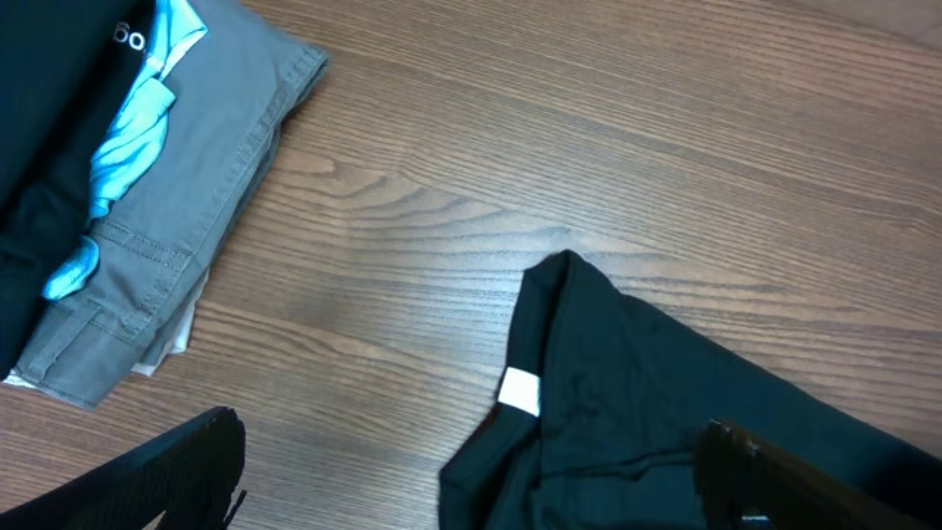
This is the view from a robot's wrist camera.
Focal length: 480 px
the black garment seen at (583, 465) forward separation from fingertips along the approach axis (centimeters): 18.1
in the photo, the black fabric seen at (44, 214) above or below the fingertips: above
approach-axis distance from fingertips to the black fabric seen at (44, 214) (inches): 6.1
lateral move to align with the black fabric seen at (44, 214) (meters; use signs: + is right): -0.217
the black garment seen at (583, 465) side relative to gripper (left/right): right
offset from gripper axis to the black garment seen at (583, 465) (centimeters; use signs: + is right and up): [8.2, -21.5]
